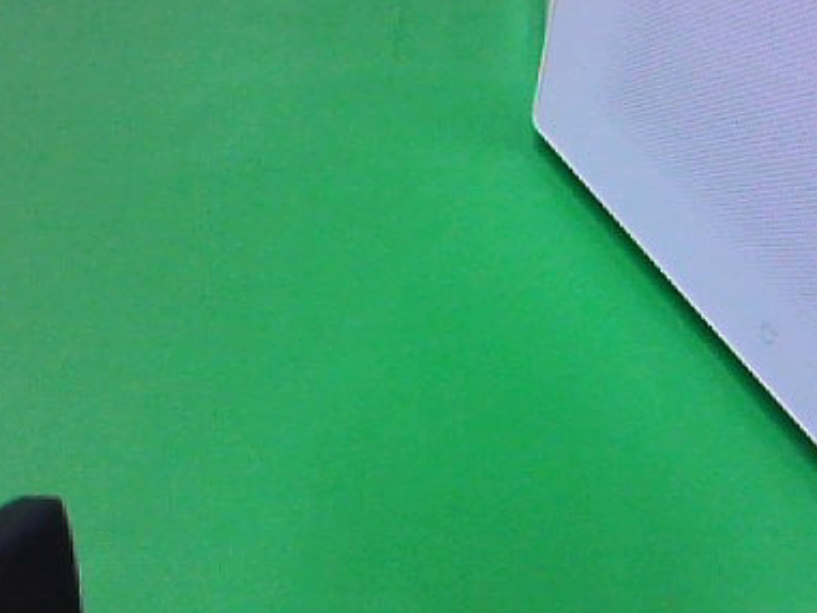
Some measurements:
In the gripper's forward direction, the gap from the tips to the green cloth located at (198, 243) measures 363 mm.
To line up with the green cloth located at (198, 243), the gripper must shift left.
